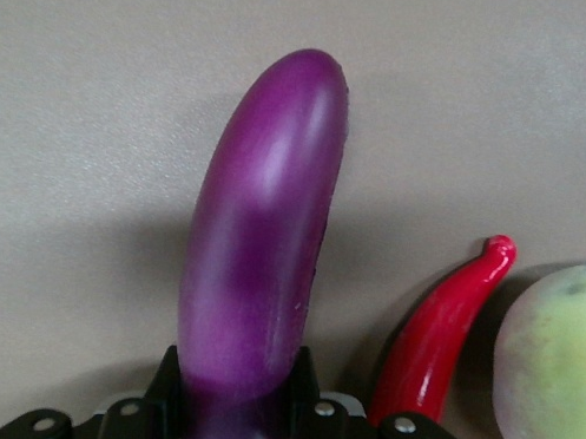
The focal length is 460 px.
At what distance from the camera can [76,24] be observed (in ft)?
0.496

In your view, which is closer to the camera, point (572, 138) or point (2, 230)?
point (2, 230)

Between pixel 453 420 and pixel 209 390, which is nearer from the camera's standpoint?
pixel 209 390

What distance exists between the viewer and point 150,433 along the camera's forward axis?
107 millimetres

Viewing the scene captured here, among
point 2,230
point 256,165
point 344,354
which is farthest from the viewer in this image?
point 344,354

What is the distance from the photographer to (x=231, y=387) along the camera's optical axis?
4.65 inches

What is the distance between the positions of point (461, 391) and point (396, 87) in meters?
0.120

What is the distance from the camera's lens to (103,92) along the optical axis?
154 millimetres

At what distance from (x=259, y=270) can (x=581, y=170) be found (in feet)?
0.490

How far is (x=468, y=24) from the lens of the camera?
6.96 inches

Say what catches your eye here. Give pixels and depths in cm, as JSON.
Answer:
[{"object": "eggplant", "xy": [261, 236], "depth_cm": 10.9}]

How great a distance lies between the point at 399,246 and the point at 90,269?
11.3cm

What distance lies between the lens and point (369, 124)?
0.564 ft

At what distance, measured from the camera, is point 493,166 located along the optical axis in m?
0.181

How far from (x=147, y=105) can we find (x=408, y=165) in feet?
0.323

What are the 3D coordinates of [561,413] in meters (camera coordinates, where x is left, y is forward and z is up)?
(-0.076, 0.135, -0.055)

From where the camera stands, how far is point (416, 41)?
17.3cm

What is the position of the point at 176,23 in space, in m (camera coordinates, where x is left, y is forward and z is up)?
(0.042, 0.157, 0.070)
